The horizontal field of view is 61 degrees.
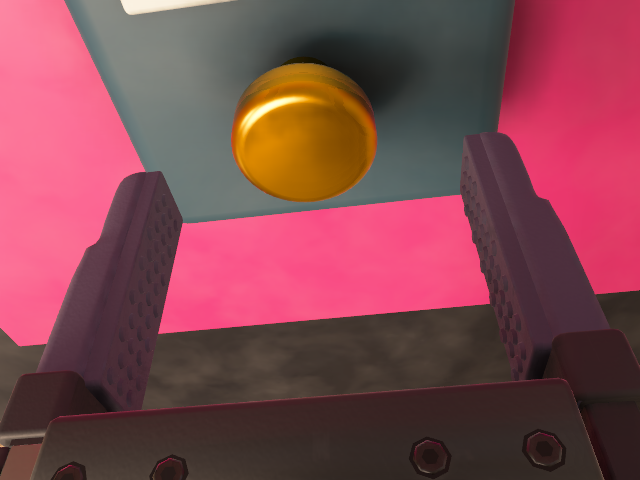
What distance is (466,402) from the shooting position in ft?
0.22

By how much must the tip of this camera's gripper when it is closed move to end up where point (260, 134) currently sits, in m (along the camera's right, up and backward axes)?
(-0.014, 0.013, -0.012)

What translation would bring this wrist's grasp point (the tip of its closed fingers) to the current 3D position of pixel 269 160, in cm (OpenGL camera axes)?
(-1.2, 0.7, -1.8)

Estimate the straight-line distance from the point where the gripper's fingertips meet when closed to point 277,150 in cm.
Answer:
2.1

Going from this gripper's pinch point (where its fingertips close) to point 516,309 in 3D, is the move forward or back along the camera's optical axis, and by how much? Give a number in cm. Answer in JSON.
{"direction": "back", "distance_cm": 3.9}

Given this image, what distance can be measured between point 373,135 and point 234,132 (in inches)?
1.45

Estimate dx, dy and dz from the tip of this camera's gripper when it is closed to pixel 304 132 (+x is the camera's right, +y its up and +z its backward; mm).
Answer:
(-3, 14, -12)

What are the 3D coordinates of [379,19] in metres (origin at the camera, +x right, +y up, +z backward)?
(0.017, 0.063, -0.154)

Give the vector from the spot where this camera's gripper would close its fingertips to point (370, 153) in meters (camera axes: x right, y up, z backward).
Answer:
(0.015, 0.009, -0.018)

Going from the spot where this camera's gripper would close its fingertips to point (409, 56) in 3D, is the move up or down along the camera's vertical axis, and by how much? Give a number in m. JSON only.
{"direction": "up", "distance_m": 0.041}

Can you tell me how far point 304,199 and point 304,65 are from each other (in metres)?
0.04

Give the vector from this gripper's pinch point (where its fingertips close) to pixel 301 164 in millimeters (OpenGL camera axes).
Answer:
(-4, 6, -19)

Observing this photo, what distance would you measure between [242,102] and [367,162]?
0.04 metres

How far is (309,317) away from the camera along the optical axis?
1.162ft

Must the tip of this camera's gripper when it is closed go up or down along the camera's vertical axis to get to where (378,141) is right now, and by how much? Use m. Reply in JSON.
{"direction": "up", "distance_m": 0.019}

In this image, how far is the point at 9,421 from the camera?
0.08 metres

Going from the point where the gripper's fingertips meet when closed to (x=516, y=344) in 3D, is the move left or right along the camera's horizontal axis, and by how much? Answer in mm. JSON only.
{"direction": "right", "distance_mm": 35}

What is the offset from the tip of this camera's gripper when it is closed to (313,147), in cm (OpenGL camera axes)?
(0.0, 1.0, -1.5)

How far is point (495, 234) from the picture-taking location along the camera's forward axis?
0.10 metres

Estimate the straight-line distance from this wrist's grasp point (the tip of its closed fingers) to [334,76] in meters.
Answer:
0.03
